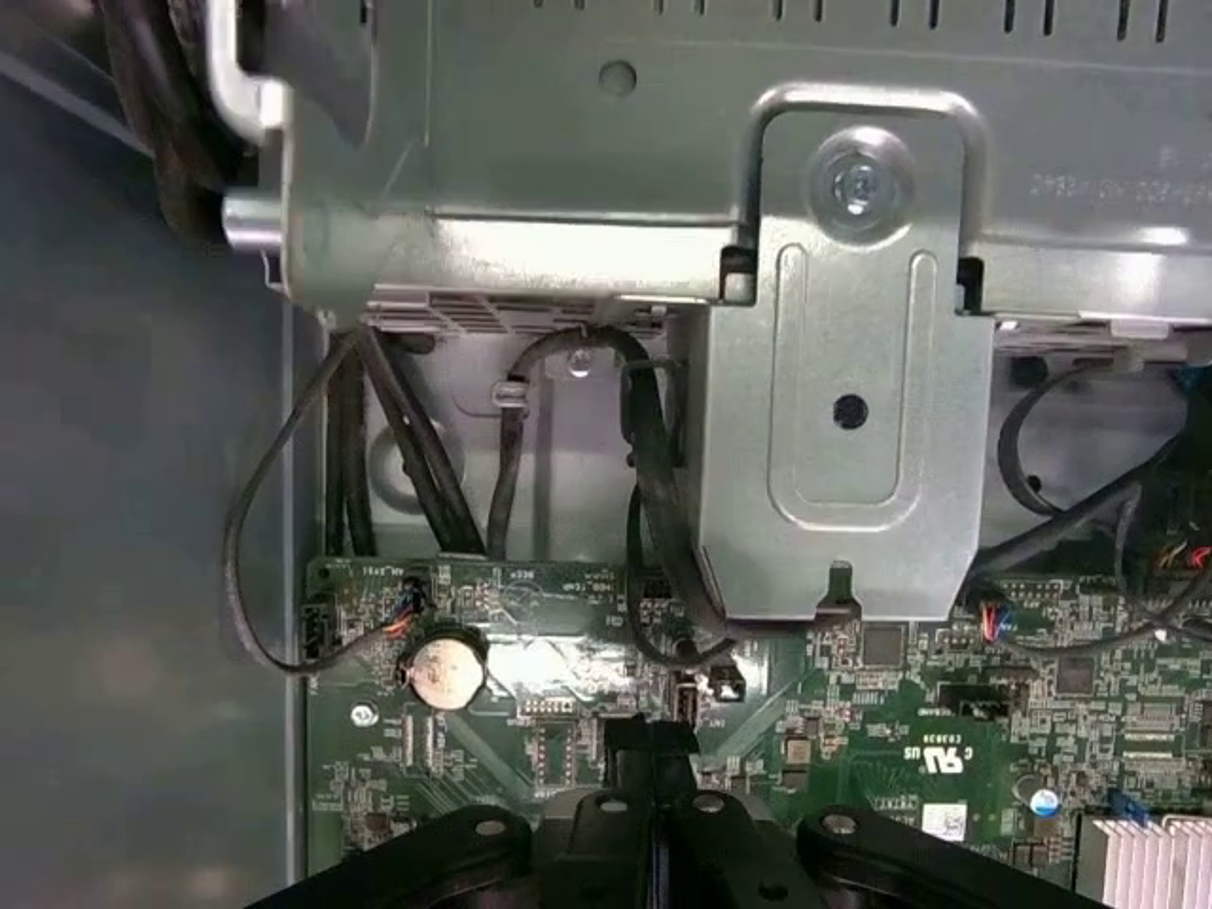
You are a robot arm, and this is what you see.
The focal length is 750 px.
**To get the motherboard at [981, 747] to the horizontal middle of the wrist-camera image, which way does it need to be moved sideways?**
Left.

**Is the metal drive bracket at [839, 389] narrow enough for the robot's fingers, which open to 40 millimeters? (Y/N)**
N.

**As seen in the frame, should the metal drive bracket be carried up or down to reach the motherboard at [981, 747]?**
Down.

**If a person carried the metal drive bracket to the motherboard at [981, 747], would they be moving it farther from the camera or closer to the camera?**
Farther.

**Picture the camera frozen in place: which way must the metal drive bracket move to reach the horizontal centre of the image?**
Left.

